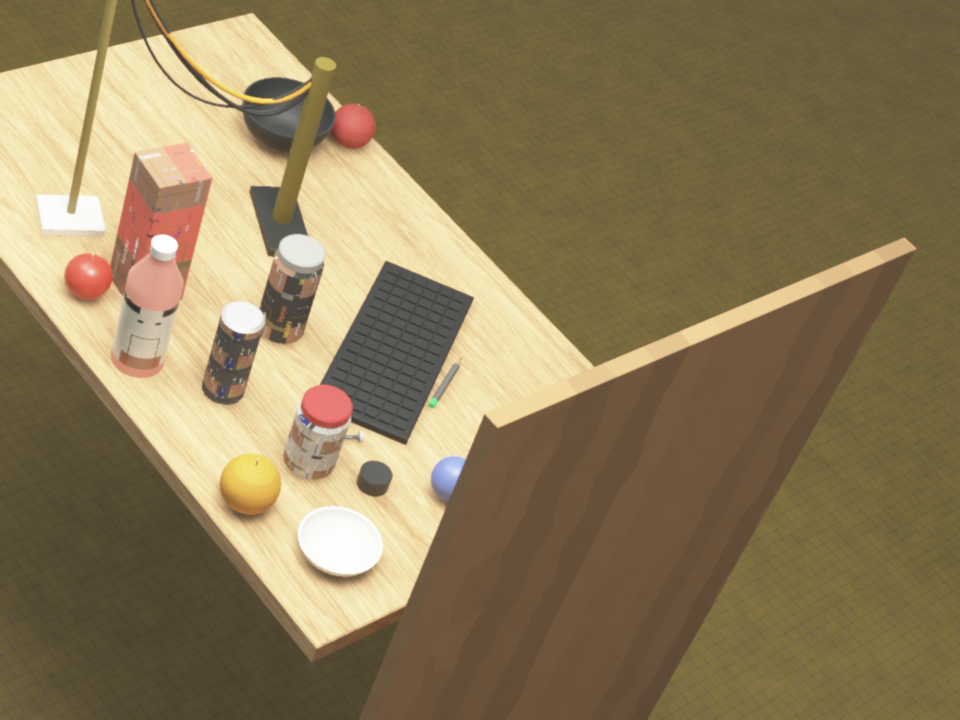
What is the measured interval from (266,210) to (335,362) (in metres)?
0.284

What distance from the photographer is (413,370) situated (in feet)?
8.686

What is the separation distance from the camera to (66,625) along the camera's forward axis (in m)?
3.322

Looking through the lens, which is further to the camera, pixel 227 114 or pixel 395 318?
pixel 227 114

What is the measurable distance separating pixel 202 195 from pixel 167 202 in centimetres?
4.8

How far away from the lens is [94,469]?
3.568 meters

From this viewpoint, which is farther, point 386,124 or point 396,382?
point 386,124

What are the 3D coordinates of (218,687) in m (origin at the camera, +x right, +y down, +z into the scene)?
(-0.419, 0.525, 3.320)

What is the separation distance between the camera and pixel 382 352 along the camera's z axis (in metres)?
2.655

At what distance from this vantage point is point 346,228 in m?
2.833

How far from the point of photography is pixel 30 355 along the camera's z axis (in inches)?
146.17

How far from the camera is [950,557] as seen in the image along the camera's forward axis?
401.5 centimetres

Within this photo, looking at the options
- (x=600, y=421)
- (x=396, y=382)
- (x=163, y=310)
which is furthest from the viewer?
(x=396, y=382)

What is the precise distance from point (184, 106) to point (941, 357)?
6.918ft

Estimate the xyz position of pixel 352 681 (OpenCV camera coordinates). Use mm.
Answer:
(-210, 528, 3403)

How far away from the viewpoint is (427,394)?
2.628 m

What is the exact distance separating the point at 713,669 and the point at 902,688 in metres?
0.367

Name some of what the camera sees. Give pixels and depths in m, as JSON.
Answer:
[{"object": "can", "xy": [233, 353], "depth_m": 2.468}, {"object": "pencil", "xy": [444, 384], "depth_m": 2.657}]
